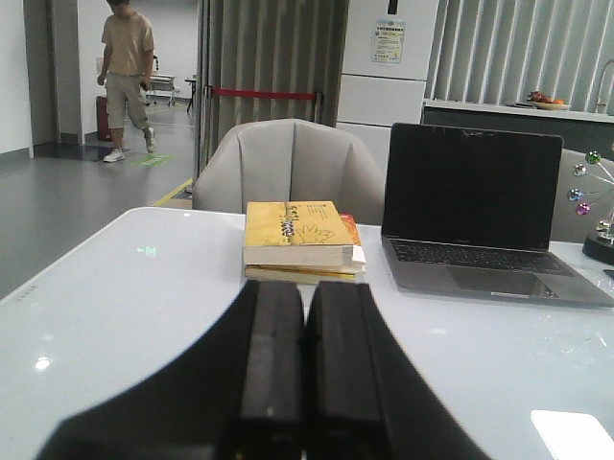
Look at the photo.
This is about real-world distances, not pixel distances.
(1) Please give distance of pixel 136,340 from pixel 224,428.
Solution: 0.473 meters
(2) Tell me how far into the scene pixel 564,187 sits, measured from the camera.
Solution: 1.030 meters
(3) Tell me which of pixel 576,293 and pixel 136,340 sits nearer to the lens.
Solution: pixel 136,340
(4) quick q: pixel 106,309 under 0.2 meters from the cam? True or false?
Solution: false
